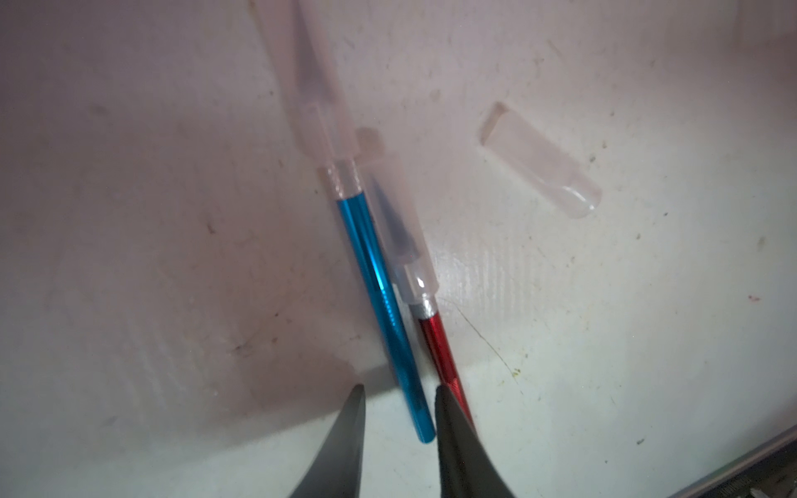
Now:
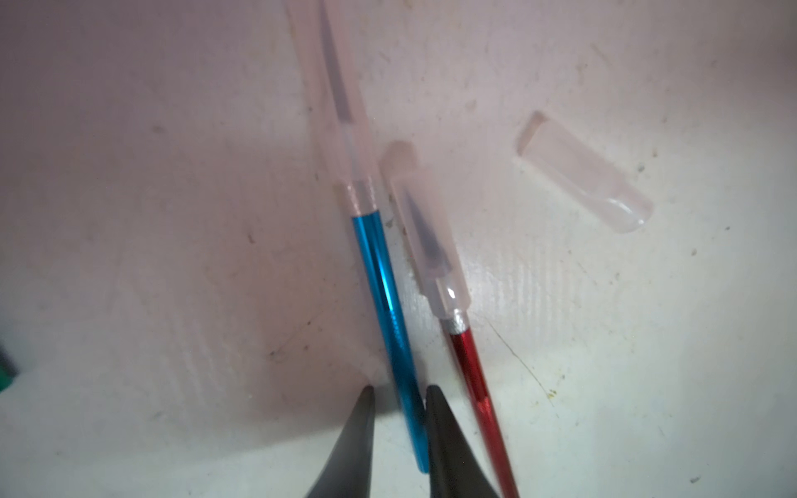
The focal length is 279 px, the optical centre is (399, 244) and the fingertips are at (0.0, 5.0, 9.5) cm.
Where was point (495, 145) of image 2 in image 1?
[459, 134]
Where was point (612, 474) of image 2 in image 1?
[571, 443]
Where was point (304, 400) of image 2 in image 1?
[275, 394]
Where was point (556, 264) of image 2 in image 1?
[518, 249]
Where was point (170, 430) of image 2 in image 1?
[126, 435]
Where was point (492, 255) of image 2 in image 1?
[459, 241]
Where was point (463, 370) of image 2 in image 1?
[432, 353]
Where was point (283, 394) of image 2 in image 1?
[252, 389]
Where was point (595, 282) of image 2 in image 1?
[553, 266]
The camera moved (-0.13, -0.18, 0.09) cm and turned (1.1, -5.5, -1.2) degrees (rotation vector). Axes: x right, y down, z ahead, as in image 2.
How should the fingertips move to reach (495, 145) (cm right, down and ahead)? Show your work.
In image 1: (459, 134)
Lens distortion: small
Without the rotation = (459, 134) rotated by (-1.1, 5.5, 1.2) degrees = (489, 139)
Shift in x = 489 - 495 = -6 px, too small to triangulate
Depth by eye ≈ 7.9 cm
Right of the camera = (x - centre x) * depth / focal length = (495 - 399) * 7.9 / 279 = 2.7 cm
Down from the camera = (y - centre y) * depth / focal length = (145 - 244) * 7.9 / 279 = -2.8 cm
Offset = (right, down, depth) - fingertips = (2.7, -2.8, 7.9) - (0.0, 5.0, 9.5) = (2.7, -7.8, -1.6) cm
Would the fingertips close on that exact spot? no
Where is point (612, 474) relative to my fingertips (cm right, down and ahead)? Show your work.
In image 1: (571, 443)
Lens distortion: small
Without the rotation = (571, 443) rotated by (-1.1, 5.5, 1.2) degrees = (609, 469)
Shift in y = 469 - 474 = -5 px, too small to triangulate
Depth by eye ≈ 13.4 cm
Right of the camera ≈ 10.3 cm
Down from the camera ≈ 10.4 cm
Offset = (right, down, depth) - fingertips = (10.3, 10.4, 13.4) - (0.0, 5.0, 9.5) = (10.3, 5.4, 3.9) cm
Would the fingertips close on that exact spot? no
